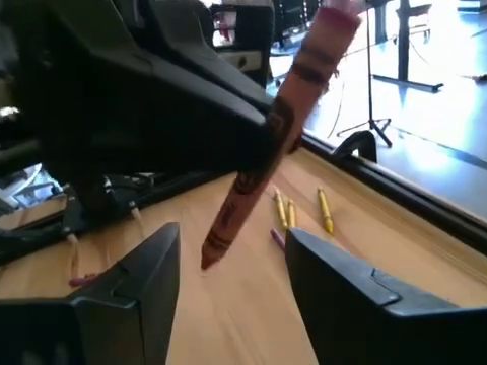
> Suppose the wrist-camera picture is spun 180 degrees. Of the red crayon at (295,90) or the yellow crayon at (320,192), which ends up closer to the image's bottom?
the red crayon
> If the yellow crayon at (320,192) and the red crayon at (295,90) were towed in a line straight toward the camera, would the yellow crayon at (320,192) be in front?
no
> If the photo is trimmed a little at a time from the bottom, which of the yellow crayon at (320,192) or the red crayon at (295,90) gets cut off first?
the yellow crayon
